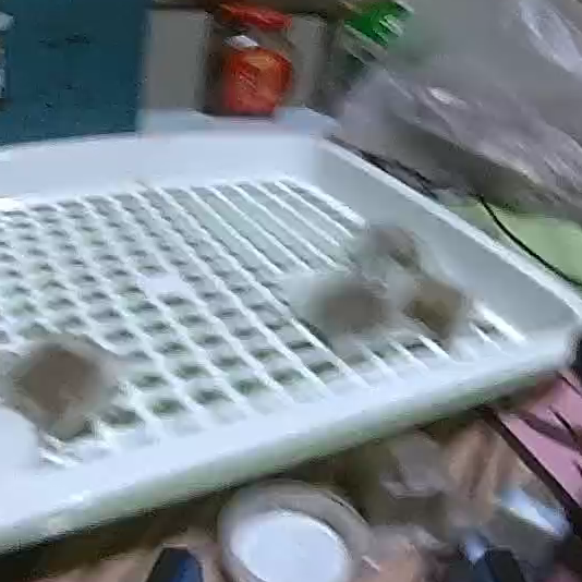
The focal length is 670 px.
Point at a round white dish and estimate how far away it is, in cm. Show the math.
Position in the image: (285, 546)
Edge pixels: (219, 515), (355, 576)
Apparent size = sqrt((355 - 219)^2 + (576 - 515)^2) = 149 px
Physical size: about 4.1 cm
Depth = focal length * physical size / apparent size = 670 * 4.1 / 149 = 18.4 cm
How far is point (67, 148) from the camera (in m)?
0.315
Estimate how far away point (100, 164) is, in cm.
32.9
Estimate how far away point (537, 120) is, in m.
0.445
